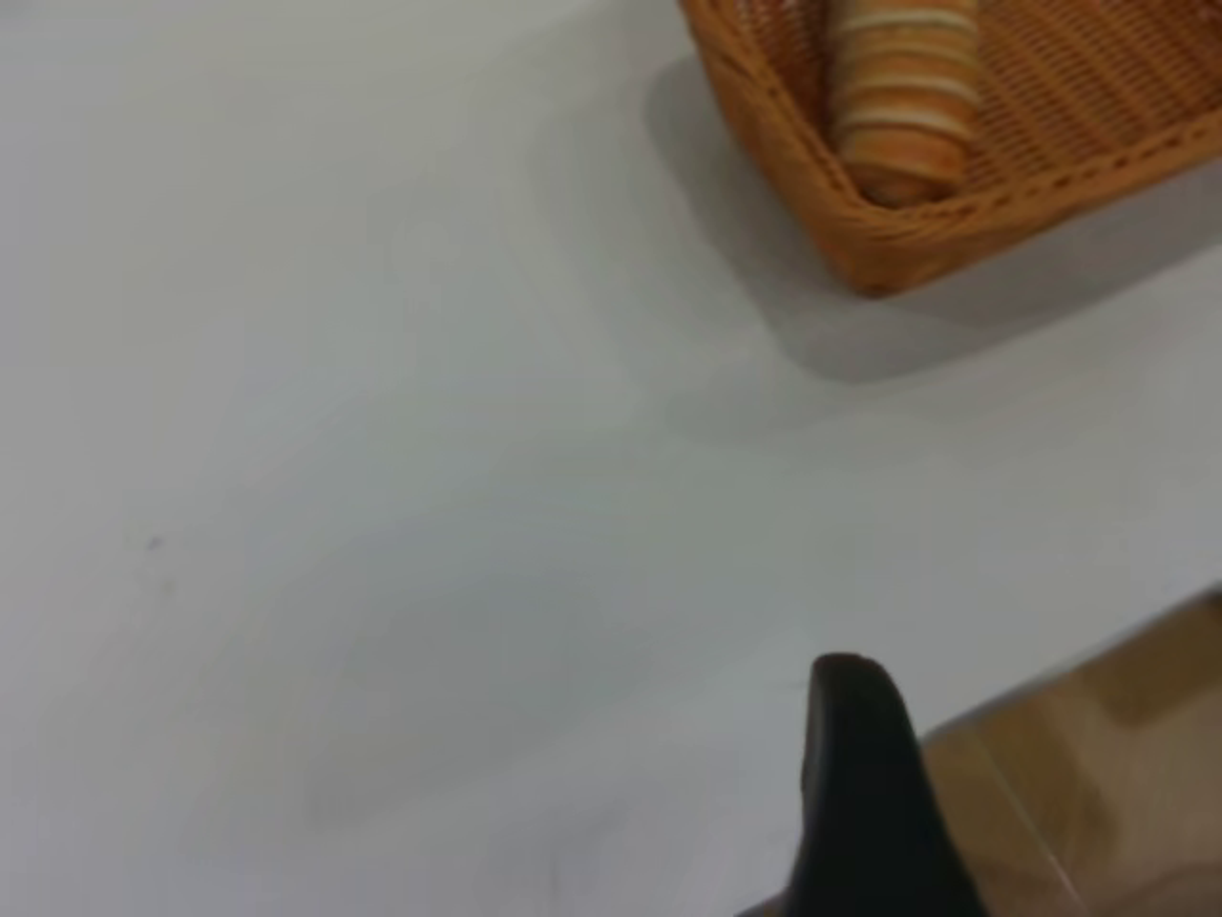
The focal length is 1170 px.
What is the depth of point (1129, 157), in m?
0.426
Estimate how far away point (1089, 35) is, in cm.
56.6
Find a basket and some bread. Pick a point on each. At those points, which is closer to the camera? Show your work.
Basket: at (993, 201), depth ≈ 41.6 cm
Bread: at (898, 98), depth ≈ 48.5 cm
Comparison: 41.6 < 48.5
Closer: basket
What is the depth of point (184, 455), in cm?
48.9
